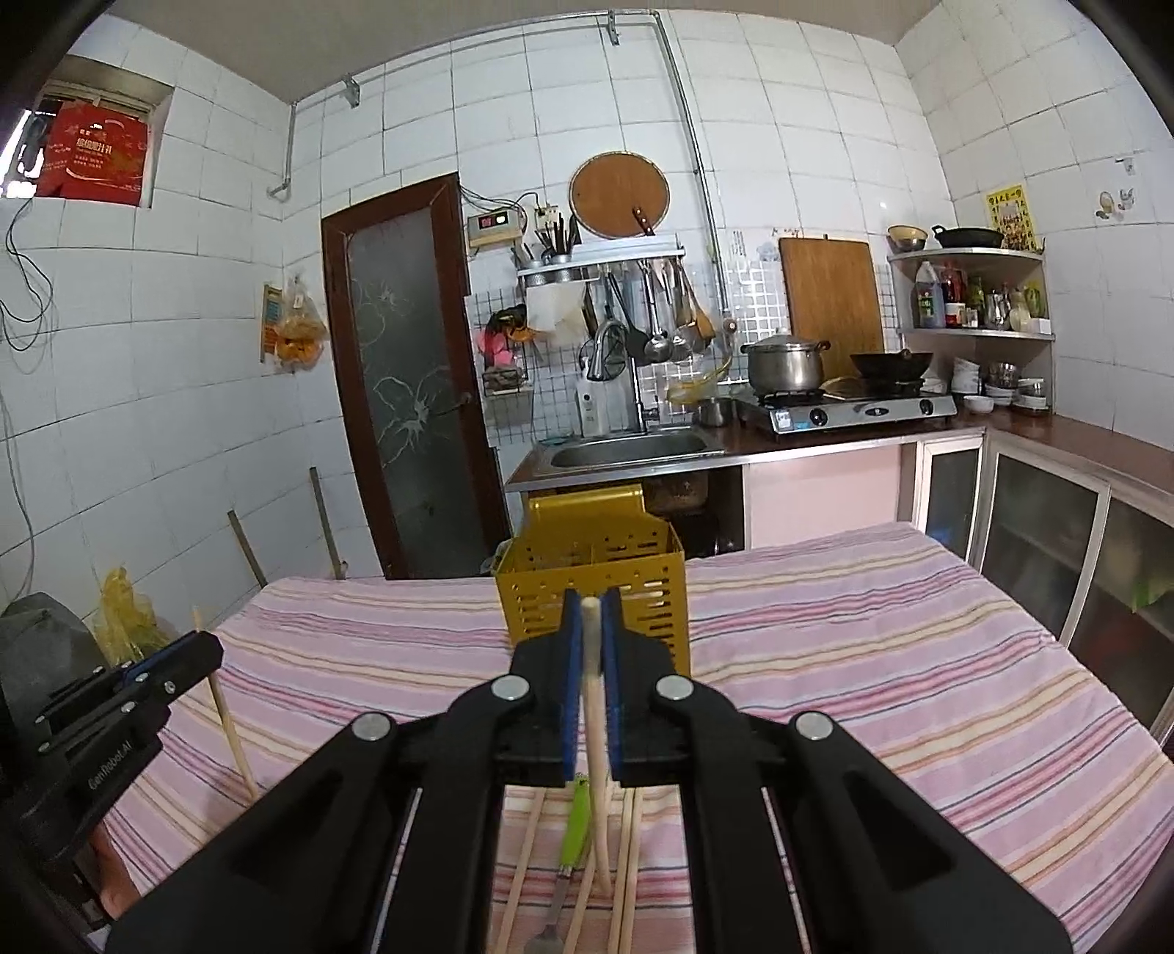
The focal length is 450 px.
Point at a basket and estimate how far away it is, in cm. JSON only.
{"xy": [588, 541], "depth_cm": 42.3}
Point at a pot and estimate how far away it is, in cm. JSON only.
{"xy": [780, 362], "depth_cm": 122.4}
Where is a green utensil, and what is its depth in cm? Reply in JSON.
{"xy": [572, 836], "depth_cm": 22.6}
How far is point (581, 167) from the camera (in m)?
1.414
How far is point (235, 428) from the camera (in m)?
1.315
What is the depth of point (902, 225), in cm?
132.2
